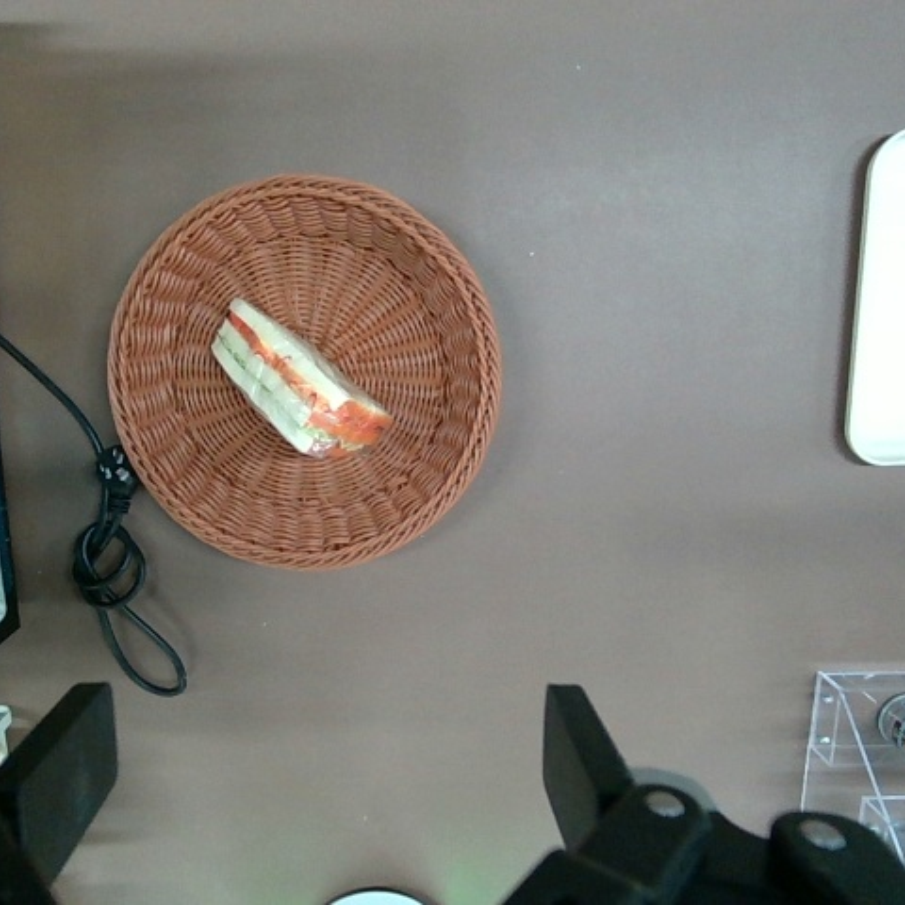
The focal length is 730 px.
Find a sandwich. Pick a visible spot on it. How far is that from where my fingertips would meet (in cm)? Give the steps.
Where the fingertips would meet: pixel (335, 696), depth ≈ 16.3 cm
Sandwich: pixel (295, 378), depth ≈ 49.3 cm
Ahead = object depth - fingertip depth = 49.3 - 16.3 = 33.0 cm
Right of the fingertips ≈ -5.2 cm
Down from the fingertips ≈ -10.9 cm
Distance = sqrt(ahead^2 + right^2 + down^2) = sqrt(33.0^2 + (-5.2)^2 + (-10.9)^2) = 35.1 cm
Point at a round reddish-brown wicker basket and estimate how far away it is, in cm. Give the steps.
Pixel: (312, 538)
Edge pixels: (108, 372), (500, 372)
Span in the image = 500 - 108 = 392 px
Actual span ≈ 29.1 cm
Distance = focal length * actual span / span in the image = 730 * 29.1 / 392 = 54.2 cm
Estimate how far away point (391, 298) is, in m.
0.570
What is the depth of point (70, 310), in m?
0.586
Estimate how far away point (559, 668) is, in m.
0.652
